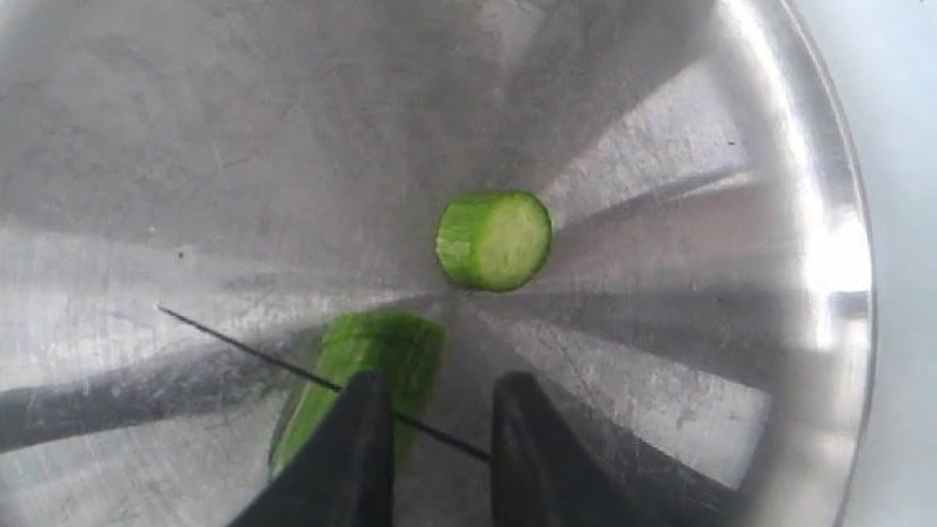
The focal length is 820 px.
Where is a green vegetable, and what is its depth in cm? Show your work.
Pixel: (495, 235)
Edge pixels: (437, 241), (550, 241)
Apparent span = 550 − 437 = 113 px
True span ≈ 2.6 cm
Depth = focal length × true span ÷ apparent span = 820 × 2.6 ÷ 113 = 18.9 cm
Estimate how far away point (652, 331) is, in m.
0.21
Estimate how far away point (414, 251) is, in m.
0.18
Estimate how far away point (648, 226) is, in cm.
21.1
